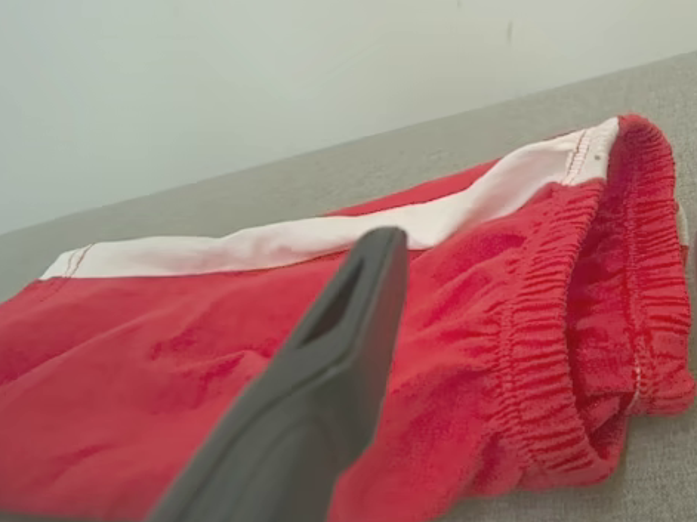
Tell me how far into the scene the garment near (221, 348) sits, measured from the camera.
Somewhere near 29.4cm.

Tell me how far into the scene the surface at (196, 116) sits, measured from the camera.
Somewhere near 77.5cm.

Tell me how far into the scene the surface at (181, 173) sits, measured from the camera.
Somewhere near 81.4cm.

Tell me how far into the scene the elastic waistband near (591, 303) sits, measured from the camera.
Somewhere near 21.0cm.

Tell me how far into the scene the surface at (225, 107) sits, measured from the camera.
Somewhere near 75.9cm.

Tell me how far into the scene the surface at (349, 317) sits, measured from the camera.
Somewhere near 9.6cm.

